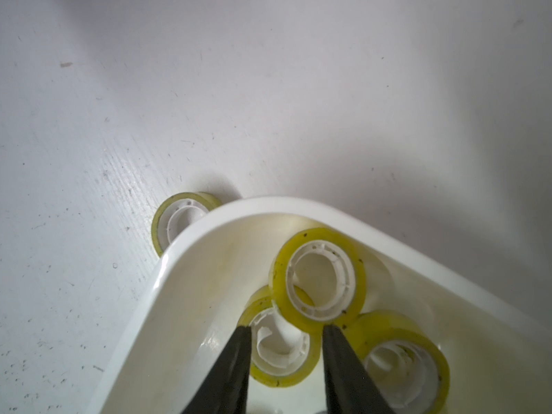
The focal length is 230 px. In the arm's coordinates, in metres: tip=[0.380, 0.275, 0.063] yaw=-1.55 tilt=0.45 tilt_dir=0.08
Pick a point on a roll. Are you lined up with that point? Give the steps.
Roll: pixel (287, 370)
Spot straight below the gripper: (286, 317)
Error right in the picture ≈ -0.001 m
Error up in the picture ≈ -0.037 m
Picture right, in the arm's axes = (cos(yaw), sin(yaw)) = (cos(-1.55), sin(-1.55)) = (0.021, -1.000)
Picture up, in the arm's axes = (-sin(yaw), cos(yaw)) = (1.000, 0.021)
Move = error right × picture right + error up × picture up = -0.001 × (0.021, -1.000) + (-0.037) × (1.000, 0.021) = (-0.037, 0.000) m
Target = tip + move = (0.380, 0.275) + (-0.037, 0.000) = (0.343, 0.275) m
Length of the move = √((-0.037)² + 0.000²) = 0.037 m
Lined up (within 0.02 m)? 0.037 ≥ 0.02, so no
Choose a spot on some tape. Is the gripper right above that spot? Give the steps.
Tape: pixel (183, 209)
Spot straight below the gripper: (286, 317)
Error right in the picture ≈ -0.062 m
Error up in the picture ≈ 0.047 m
Picture right, in the arm's axes = (cos(yaw), sin(yaw)) = (cos(-1.55), sin(-1.55)) = (0.021, -1.000)
Picture up, in the arm's axes = (-sin(yaw), cos(yaw)) = (1.000, 0.021)
Move = error right × picture right + error up × picture up = -0.062 × (0.021, -1.000) + 0.047 × (1.000, 0.021) = (0.046, 0.063) m
Target = tip + move = (0.380, 0.275) + (0.046, 0.063) = (0.426, 0.338) m
Length of the move = √(0.046² + 0.063²) = 0.078 m
Lined up (within 0.02 m)? 0.078 ≥ 0.02, so no
